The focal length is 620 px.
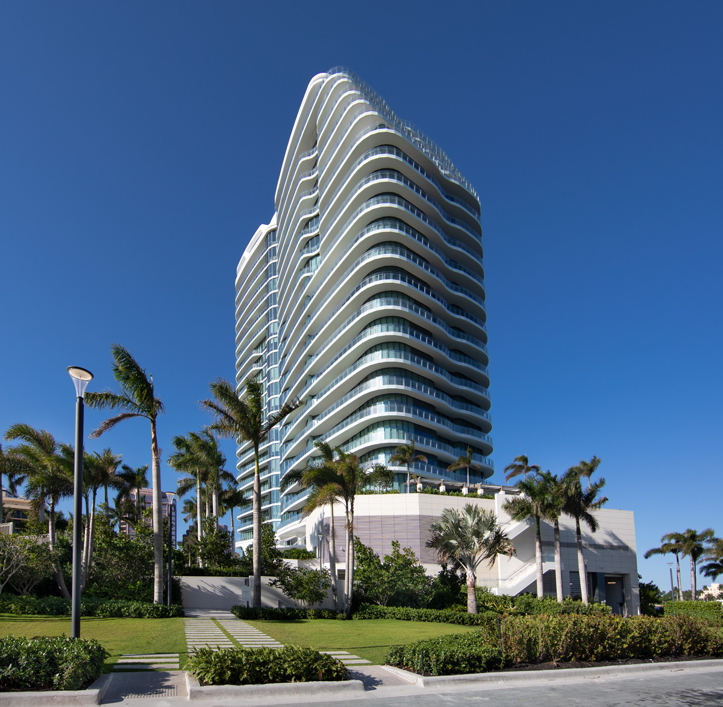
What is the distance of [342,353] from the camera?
75.1m

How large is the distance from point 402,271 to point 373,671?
206ft

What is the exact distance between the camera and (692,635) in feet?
60.0

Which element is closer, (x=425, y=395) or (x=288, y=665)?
(x=288, y=665)

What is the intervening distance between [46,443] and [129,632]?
841 inches

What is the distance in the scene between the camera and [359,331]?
7438 cm

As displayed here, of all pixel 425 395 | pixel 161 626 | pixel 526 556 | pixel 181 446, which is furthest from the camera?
pixel 425 395

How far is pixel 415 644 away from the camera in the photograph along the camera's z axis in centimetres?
1510

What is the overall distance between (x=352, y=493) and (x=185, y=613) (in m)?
11.0

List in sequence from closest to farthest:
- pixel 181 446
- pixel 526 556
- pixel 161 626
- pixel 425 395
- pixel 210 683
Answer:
pixel 210 683, pixel 161 626, pixel 526 556, pixel 181 446, pixel 425 395

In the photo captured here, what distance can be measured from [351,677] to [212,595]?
2700cm

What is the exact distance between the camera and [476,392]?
78188mm

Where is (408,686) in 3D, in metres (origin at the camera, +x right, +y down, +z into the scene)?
(0.97, 6.87, 12.77)

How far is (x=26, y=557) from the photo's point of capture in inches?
1210

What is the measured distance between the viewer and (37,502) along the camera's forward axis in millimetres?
40469

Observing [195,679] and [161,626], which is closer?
[195,679]

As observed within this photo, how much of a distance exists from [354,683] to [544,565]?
123ft

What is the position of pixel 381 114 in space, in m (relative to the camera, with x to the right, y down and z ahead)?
(2.60, -30.83, 79.69)

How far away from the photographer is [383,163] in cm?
7544

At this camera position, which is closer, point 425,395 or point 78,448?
point 78,448

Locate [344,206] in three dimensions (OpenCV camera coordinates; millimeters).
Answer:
(-2209, -18916, 79750)

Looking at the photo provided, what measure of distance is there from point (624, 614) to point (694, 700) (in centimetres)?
4197

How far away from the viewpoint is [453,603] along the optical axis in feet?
128
